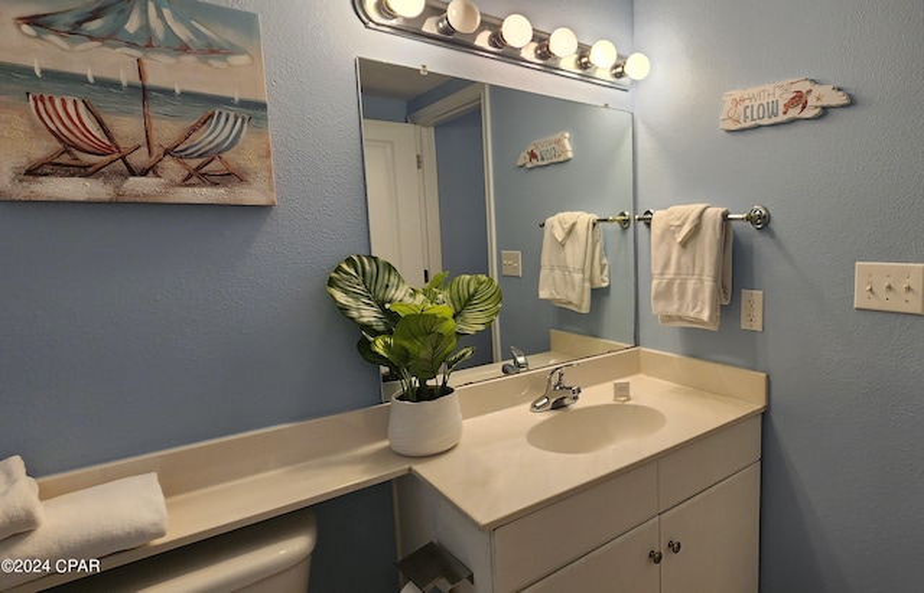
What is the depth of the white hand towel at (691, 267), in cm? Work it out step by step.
Opposite edges: (692, 203), (692, 327)
True span ~ 38.0 cm
Span in pixels = 327 - 203 = 124 px
Focal length ~ 490 px
Depth = focal length * true span / span in pixels = 490 * 38.0 / 124 = 150.2 cm
